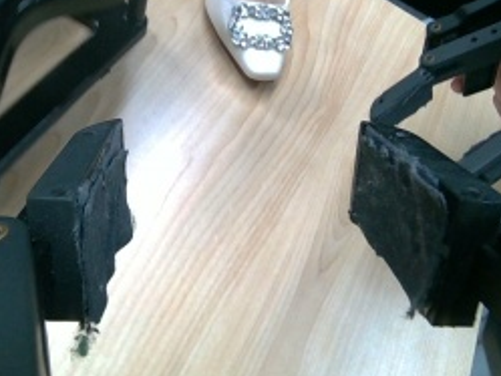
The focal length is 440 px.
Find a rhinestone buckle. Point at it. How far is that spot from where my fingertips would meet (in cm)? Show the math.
Where the fingertips would meet: pixel (236, 154), depth ~ 11.2 cm
Rhinestone buckle: pixel (258, 11), depth ~ 38.5 cm
Ahead = object depth - fingertip depth = 38.5 - 11.2 = 27.3 cm
Right of the fingertips ~ 4.4 cm
Down from the fingertips ~ -12.2 cm
Straight-line distance = sqrt(ahead**2 + right**2 + down**2) = sqrt(27.3**2 + 4.4**2 + (-12.2)**2) = 30.2 cm
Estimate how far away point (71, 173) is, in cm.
8.0
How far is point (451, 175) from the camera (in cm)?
7.7
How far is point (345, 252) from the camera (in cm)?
33.8
